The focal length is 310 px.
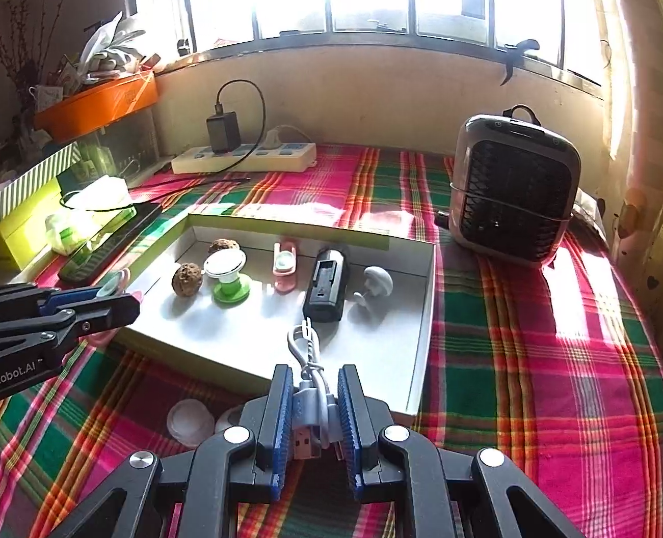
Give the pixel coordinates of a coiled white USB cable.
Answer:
(311,387)

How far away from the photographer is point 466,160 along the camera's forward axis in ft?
0.80

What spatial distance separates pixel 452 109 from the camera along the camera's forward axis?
1.534 feet

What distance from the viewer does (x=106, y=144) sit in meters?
0.45

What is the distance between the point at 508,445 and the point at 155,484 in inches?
7.30

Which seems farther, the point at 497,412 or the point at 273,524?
the point at 497,412

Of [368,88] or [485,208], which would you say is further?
[368,88]

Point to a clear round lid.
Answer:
(189, 420)

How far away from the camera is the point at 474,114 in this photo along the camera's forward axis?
460 mm

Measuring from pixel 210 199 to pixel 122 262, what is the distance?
151 mm

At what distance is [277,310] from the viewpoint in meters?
0.24

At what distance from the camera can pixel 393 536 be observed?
11.3cm

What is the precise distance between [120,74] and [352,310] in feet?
1.85

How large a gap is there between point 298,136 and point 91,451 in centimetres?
55.4

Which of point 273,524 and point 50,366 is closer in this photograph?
point 50,366

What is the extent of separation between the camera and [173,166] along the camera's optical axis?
499 mm

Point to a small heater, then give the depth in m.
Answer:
(512, 188), 0.230 m

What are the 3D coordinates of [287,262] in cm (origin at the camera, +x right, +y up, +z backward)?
(-3.4, 0.5, -24.5)

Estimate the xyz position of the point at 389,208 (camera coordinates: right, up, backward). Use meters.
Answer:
(0.067, 0.070, -0.354)

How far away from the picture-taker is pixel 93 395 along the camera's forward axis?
17.2 cm
